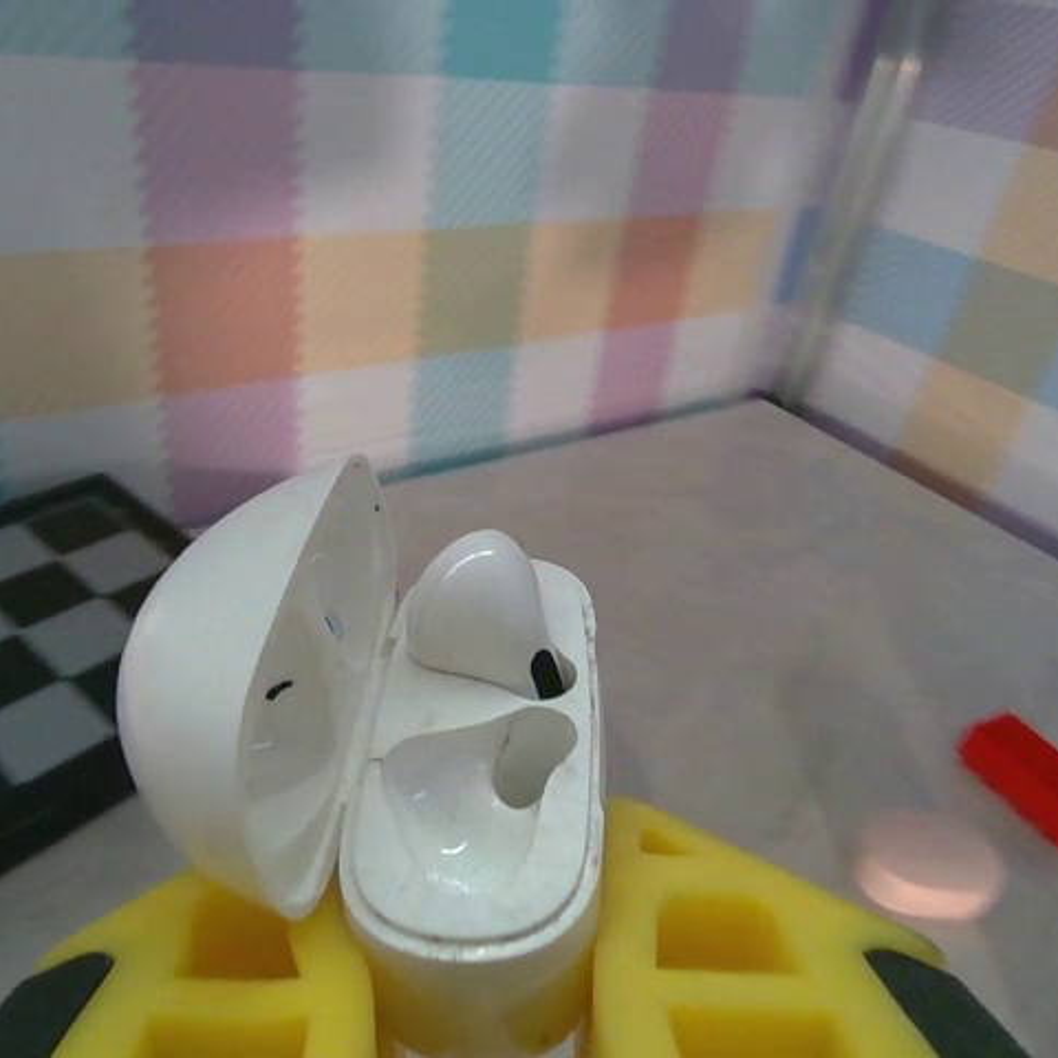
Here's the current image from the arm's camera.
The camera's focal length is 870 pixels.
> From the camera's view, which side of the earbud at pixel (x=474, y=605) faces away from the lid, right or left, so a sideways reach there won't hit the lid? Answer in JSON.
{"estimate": "right"}
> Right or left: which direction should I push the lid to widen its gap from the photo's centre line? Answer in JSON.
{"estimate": "left"}
